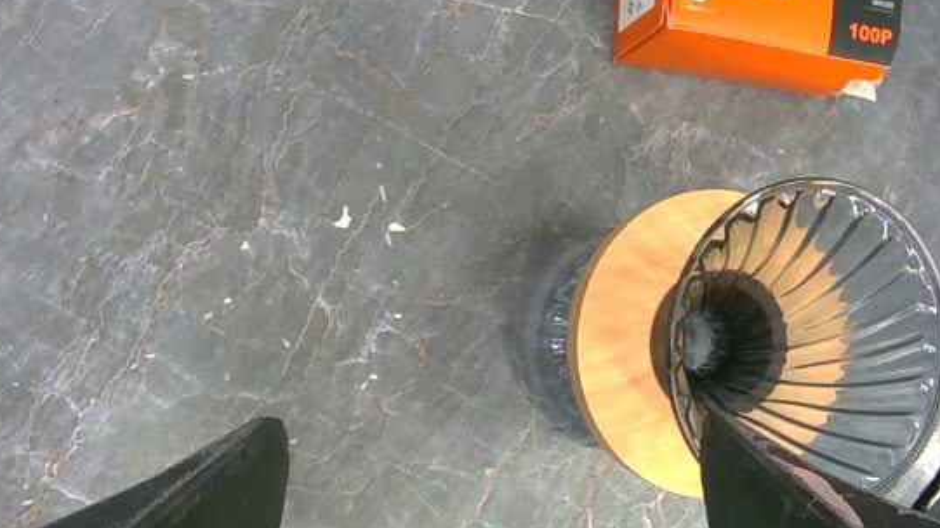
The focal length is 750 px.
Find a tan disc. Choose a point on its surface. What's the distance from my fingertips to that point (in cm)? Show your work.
Where the fingertips would meet: at (490, 435), depth: about 14.9 cm
Tan disc: at (638, 261), depth: about 28.2 cm
Forward = object depth - fingertip depth = 28.2 - 14.9 = 13.3 cm
Right of the fingertips: about 5.4 cm
Down from the fingertips: about -4.9 cm
Total distance = sqrt(forward^2 + right^2 + down^2) = sqrt(13.3^2 + 5.4^2 + (-4.9)^2) = 15.2 cm
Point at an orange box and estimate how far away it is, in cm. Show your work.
Position in the image: (756, 0)
Opposite edges: (617, 7), (900, 7)
Apparent size = 900 - 617 = 283 px
Physical size: about 14.2 cm
Distance from the camera = focal length * physical size / apparent size = 750 * 14.2 / 283 = 37.6 cm
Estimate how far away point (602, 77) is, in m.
0.389
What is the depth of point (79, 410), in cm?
32.4
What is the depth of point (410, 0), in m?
0.360
